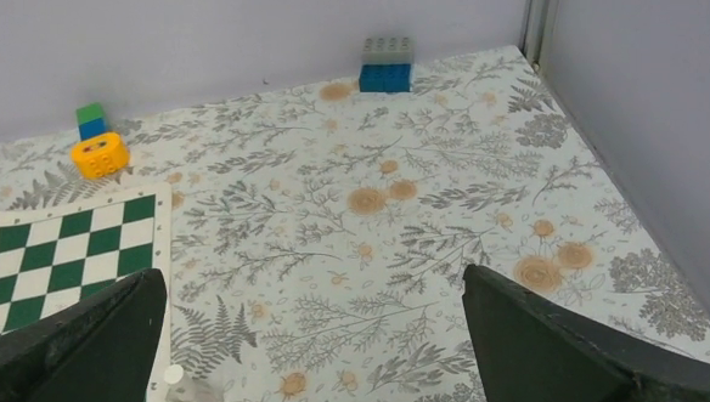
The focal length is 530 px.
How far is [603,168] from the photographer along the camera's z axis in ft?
1.978

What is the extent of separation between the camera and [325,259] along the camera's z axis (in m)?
0.510

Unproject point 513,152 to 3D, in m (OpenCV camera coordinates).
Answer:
(0.171, -0.053, 0.586)

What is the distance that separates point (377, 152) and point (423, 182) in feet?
0.234

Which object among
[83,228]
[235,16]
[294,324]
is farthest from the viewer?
[235,16]

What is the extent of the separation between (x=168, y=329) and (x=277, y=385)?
122mm

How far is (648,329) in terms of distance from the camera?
0.434 metres

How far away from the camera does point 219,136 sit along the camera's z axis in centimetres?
65.5

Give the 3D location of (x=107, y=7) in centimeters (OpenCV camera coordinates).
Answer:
(-29.6, -23.2, 61.1)

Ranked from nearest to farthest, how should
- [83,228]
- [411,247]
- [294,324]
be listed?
[294,324] → [411,247] → [83,228]

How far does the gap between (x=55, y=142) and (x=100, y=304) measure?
2.244 feet

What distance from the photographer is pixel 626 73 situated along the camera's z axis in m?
0.552

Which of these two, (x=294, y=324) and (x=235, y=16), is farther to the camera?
(x=235, y=16)

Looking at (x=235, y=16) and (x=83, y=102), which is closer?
(x=235, y=16)

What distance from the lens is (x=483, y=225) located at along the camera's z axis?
52.2 cm

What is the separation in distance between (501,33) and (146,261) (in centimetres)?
53.9

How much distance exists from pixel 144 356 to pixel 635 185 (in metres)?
0.546

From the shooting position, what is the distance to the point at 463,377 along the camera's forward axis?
1.375 ft

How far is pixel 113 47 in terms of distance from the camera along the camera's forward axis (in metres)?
0.647

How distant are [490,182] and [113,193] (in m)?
0.428

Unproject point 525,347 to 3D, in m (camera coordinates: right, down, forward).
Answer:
(0.034, 0.030, 0.108)

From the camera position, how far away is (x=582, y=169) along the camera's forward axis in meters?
0.560

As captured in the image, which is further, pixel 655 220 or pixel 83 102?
pixel 83 102
